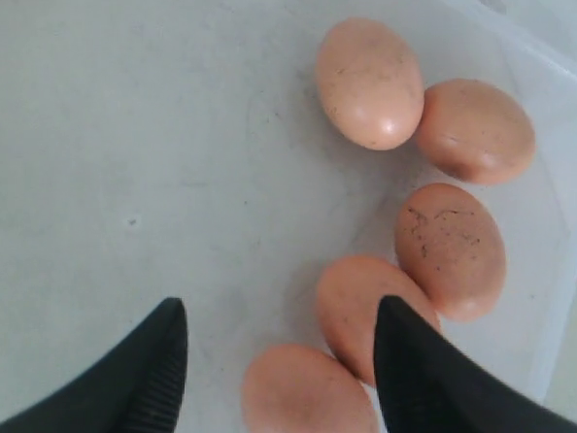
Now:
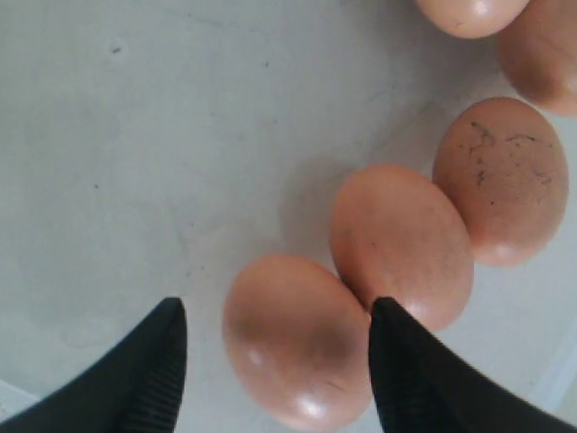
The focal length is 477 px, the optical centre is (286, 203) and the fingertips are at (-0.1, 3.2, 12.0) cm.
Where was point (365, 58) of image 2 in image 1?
[320, 180]
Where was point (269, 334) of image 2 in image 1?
[279, 407]
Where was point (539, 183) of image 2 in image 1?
[469, 245]
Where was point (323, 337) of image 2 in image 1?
[323, 404]
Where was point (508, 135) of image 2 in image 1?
[435, 213]
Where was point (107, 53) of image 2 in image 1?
[126, 225]
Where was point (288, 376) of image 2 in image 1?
out of view
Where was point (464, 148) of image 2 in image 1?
[407, 230]
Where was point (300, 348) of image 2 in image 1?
[306, 415]
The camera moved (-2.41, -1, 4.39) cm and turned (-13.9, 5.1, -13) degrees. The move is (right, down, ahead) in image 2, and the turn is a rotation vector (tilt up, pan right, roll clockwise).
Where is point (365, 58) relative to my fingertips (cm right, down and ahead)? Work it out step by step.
Match in image 1: (320, 180)
Lens distortion: small
With the camera's turn undone = (320, 180) rotated by (13.9, -5.1, 13) degrees = (296, 65)
Disparity in x = 296 - 365 = -69 px
Pixels from centre = 296 - 286 = 10 px
Depth = (focal length * move right - pixels from centre * move ahead) / disparity = (477 * (-2.41) - 10 * 4.39) / (-69) = (-1149.57 - 43.9) / (-69) = -1193.47 / (-69) = 17.3 cm
Right of the camera = (x - centre x) * depth / focal length = (365 - 286) * 17.3 / 477 = 2.9 cm
Down from the camera = (y - centre y) * depth / focal length = (58 - 203) * 17.3 / 477 = -5.3 cm
From the fingertips = (right, down, depth) - fingertips = (2.9, -5.3, 17.3) - (-0.1, 3.2, 12.0) = (3.0, -8.5, 5.3) cm
Between the fingers? no
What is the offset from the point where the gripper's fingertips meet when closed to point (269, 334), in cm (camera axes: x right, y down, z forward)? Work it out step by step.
Match in image 1: (279, 407)
Lens distortion: small
With the camera's turn undone = (279, 407) rotated by (13.9, -5.1, 13) degrees = (208, 272)
Disparity in y = 272 - 334 = -62 px
Pixels from centre = 272 - 203 = 69 px
Depth = (focal length * move down - pixels from centre * move ahead) / disparity = (477 * (-1) - 69 * 4.39) / (-62) = (-477 - 302.91) / (-62) = -779.91 / (-62) = 12.6 cm
Right of the camera = (x - centre x) * depth / focal length = (269 - 286) * 12.6 / 477 = -0.4 cm
Down from the camera = (y - centre y) * depth / focal length = (334 - 203) * 12.6 / 477 = 3.5 cm
From the fingertips = (right, down, depth) - fingertips = (-0.4, 3.5, 12.6) - (-0.1, 3.2, 12.0) = (-0.3, 0.3, 0.6) cm
Between the fingers? yes
